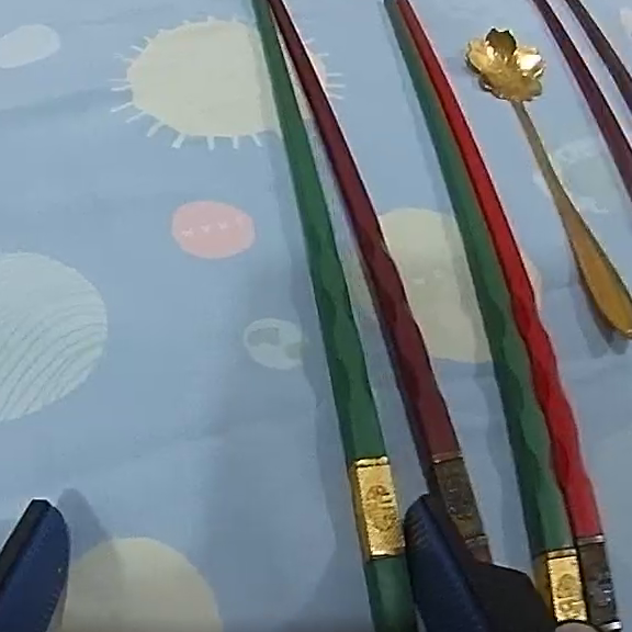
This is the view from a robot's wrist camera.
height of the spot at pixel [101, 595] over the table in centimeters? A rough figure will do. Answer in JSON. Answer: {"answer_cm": 0}
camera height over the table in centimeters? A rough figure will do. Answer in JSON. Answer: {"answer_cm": 12}
